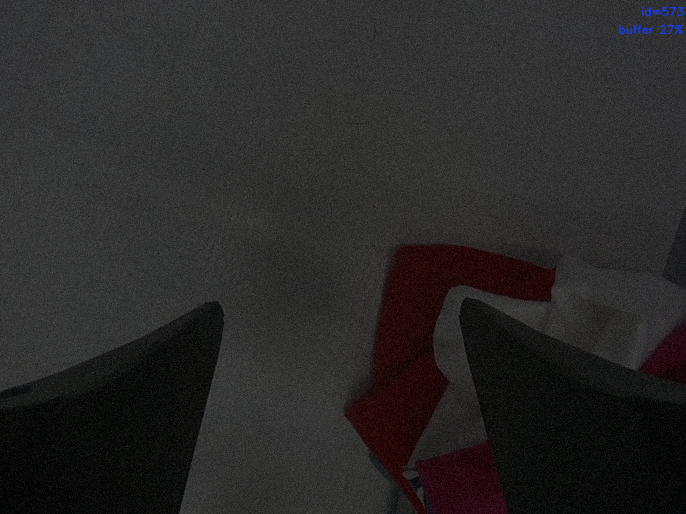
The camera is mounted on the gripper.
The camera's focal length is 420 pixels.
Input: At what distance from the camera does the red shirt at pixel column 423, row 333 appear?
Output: 302 mm
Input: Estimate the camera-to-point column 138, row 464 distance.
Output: 90 mm
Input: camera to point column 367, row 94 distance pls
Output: 306 mm
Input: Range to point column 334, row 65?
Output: 302 mm
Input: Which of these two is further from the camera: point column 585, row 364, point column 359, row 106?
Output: point column 359, row 106
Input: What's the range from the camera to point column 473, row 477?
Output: 213 mm
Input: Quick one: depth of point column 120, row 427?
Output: 83 mm
